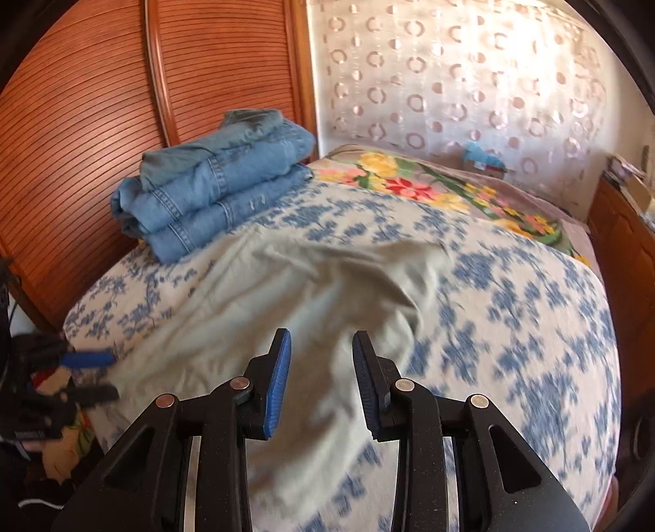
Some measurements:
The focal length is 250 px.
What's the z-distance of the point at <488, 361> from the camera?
Roughly 16.4 cm.
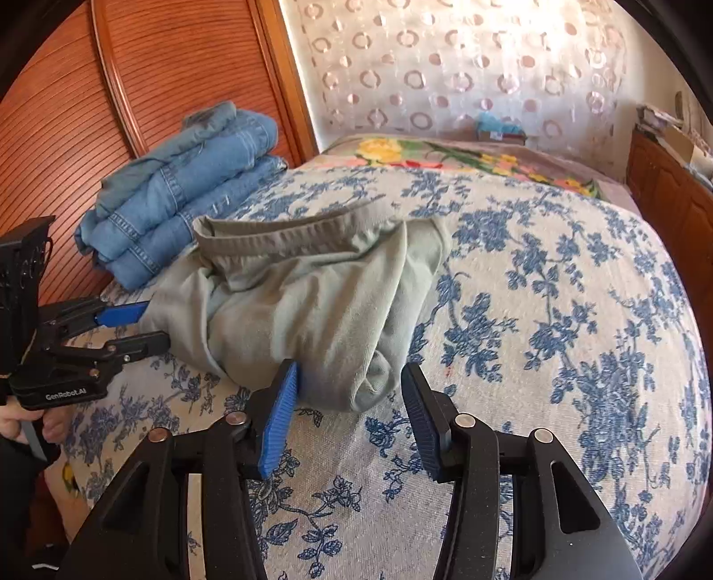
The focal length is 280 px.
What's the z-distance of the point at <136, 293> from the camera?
Roughly 25.2 cm.
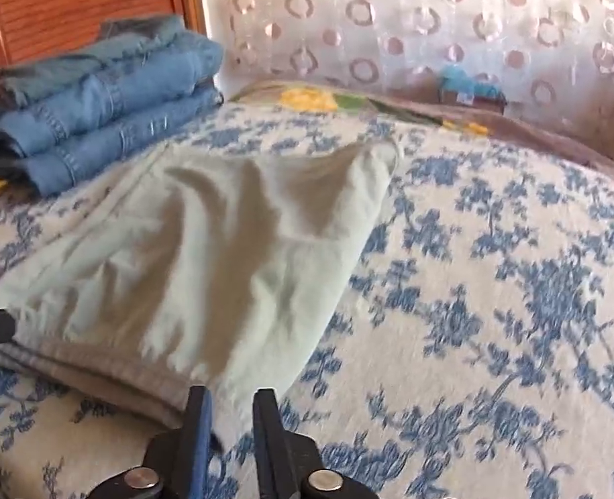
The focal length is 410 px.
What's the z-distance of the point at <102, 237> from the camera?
Roughly 25.7 cm.
